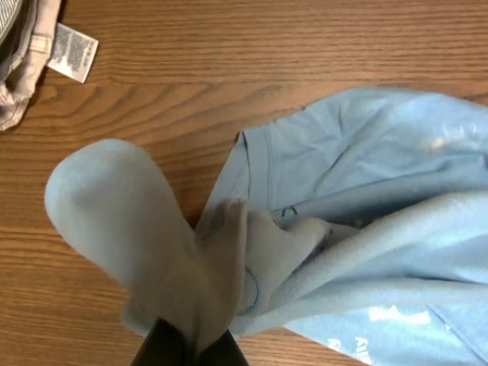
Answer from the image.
Query: How much jaw opening does the small white tag at (74, 49) require, in meters? Just the number.
Result: 0.036
Query: the depth at the fabric at (386, 180), in meters? Just the number.
Result: 0.268
